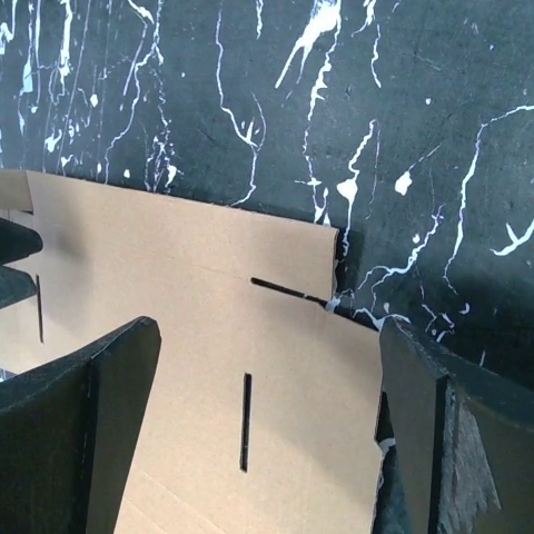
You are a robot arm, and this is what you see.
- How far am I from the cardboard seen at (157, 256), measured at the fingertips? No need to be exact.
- About 11 centimetres straight-line.
